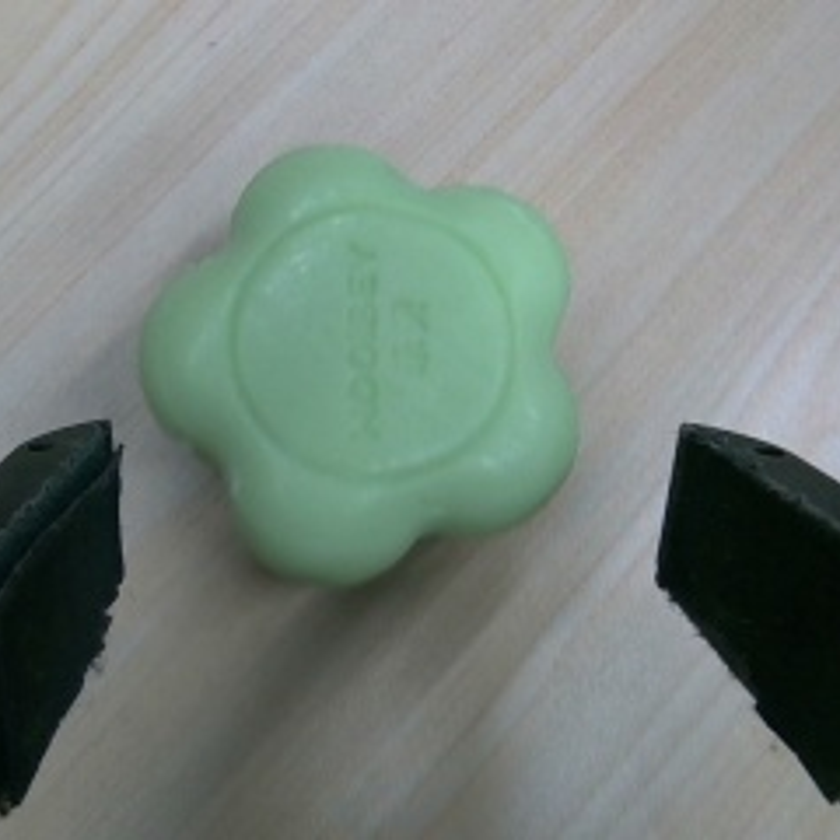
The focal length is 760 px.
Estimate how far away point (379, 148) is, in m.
0.145
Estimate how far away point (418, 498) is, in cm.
10.1
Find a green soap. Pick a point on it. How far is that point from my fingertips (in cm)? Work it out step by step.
Where the fingertips would meet: pixel (390, 470), depth ~ 11.4 cm
Green soap: pixel (348, 358), depth ~ 10.2 cm
Forward = object depth - fingertip depth = 10.2 - 11.4 = -1.2 cm
Right of the fingertips ~ -0.7 cm
Down from the fingertips ~ -1.6 cm
Total distance = sqrt(forward**2 + right**2 + down**2) = sqrt((-1.2)**2 + (-0.7)**2 + (-1.6)**2) = 2.1 cm
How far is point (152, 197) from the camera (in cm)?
14.3
